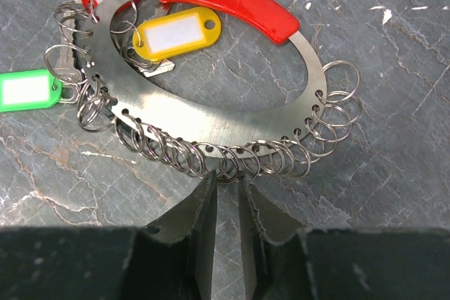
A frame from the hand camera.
To decrease the gap between the yellow-tagged key at (177,32) and the green-tagged key at (22,90) by moving only the yellow-tagged key at (177,32), do I sweep it right or left in the image?
=> Left.
If a person looks straight into the lens, is the yellow-tagged key at (177,32) on their left side relative to the green-tagged key at (22,90)?
=> Yes.
